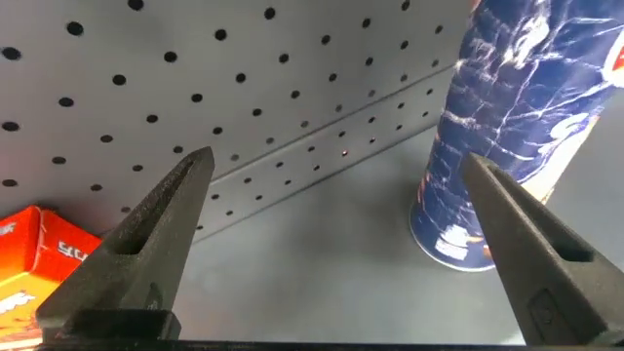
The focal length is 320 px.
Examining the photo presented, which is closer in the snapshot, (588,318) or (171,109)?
(588,318)

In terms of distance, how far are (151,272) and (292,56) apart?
0.129 metres

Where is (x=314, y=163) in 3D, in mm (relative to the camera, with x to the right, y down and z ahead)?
(1, -12, 244)

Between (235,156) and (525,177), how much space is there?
6.18 inches

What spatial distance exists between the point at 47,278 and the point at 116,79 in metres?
0.099

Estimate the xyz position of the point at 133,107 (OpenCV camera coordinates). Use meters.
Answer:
(-0.087, -0.034, 0.152)

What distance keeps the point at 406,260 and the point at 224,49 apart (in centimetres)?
16.9

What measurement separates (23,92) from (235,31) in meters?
0.090

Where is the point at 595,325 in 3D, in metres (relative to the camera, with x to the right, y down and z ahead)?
(0.058, 0.030, 0.066)

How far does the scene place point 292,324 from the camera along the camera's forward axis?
8.07 inches

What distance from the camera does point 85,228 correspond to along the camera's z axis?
0.627 feet

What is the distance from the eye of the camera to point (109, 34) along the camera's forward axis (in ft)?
0.416

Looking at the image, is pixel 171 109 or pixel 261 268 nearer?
pixel 171 109

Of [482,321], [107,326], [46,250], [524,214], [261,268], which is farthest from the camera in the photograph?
[261,268]

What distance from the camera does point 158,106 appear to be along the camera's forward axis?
0.157 meters

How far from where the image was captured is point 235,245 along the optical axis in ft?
0.796

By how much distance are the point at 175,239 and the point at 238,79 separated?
0.099 metres

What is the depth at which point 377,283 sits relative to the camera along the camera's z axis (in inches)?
8.31

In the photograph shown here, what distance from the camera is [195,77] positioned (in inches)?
6.09

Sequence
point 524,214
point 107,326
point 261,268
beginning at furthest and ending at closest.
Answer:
point 261,268, point 524,214, point 107,326

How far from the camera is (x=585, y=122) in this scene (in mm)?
118

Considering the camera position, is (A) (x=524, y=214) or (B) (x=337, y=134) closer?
(A) (x=524, y=214)

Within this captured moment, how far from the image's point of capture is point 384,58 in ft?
0.650
